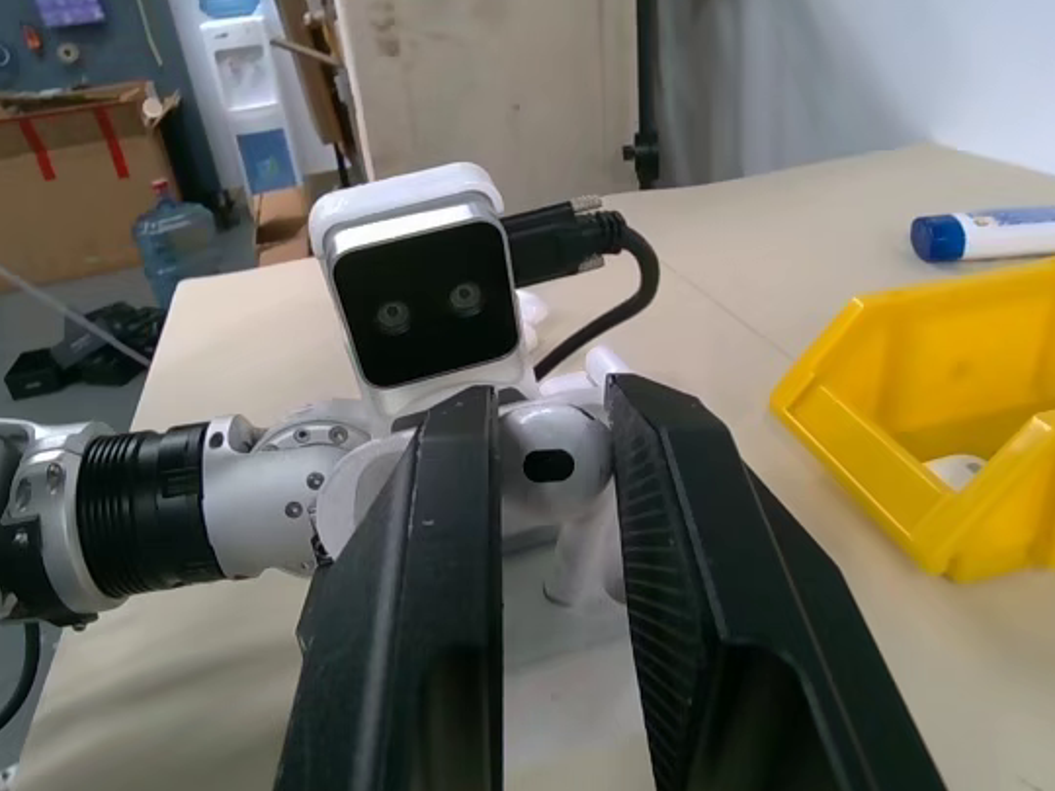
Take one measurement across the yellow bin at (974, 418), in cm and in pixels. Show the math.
True size ≈ 12.3 cm
Opposite edges: (947, 282), (1005, 571)
Size in the image = √((1005 − 947)² + (571 − 282)²) = 295 px
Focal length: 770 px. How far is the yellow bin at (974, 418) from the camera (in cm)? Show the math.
Distance from the camera = focal length × true size / size in the image = 770 × 12.3 / 295 = 32.1 cm
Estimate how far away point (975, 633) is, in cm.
26.5
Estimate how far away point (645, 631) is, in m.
0.074
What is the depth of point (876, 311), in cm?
32.7
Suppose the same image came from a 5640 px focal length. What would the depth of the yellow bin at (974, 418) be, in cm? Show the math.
Distance from the camera = focal length × true size / size in the image = 5640 × 12.3 / 295 = 235.2 cm
